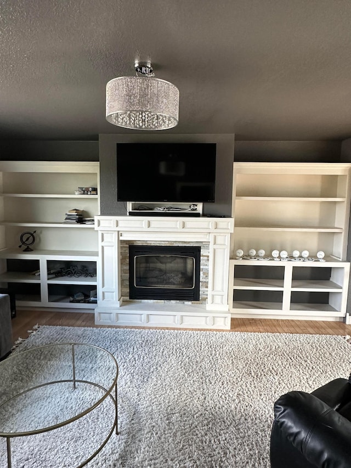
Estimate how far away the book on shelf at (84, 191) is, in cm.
414.1
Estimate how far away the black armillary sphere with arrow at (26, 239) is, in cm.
448.4
